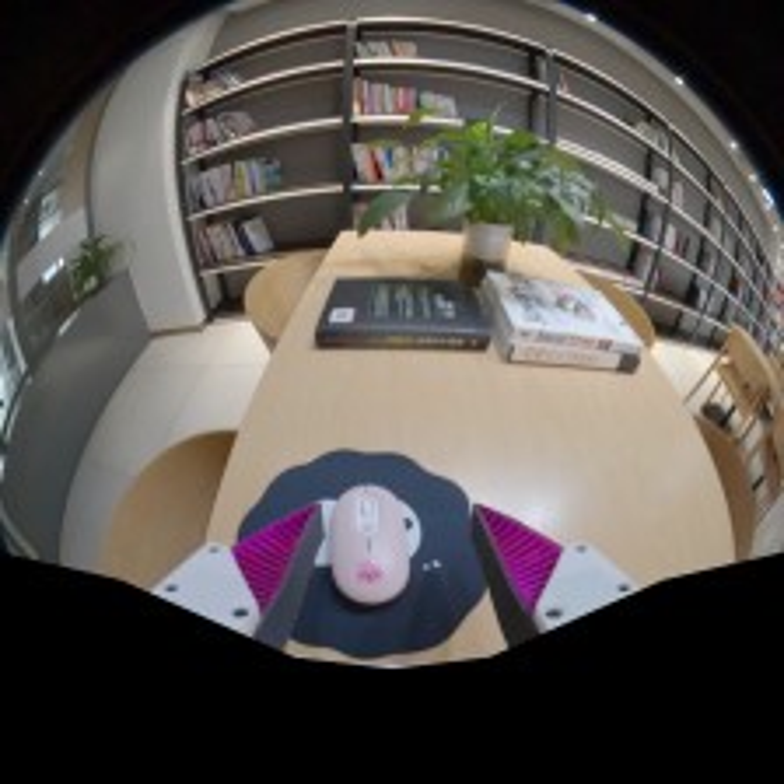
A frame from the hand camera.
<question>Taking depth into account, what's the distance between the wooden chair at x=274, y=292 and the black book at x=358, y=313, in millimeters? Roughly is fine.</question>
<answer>Taking depth into account, the wooden chair at x=274, y=292 and the black book at x=358, y=313 are 408 mm apart.</answer>
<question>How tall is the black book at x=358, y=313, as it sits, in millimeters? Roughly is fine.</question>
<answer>The black book at x=358, y=313 stands 32 mm high.</answer>
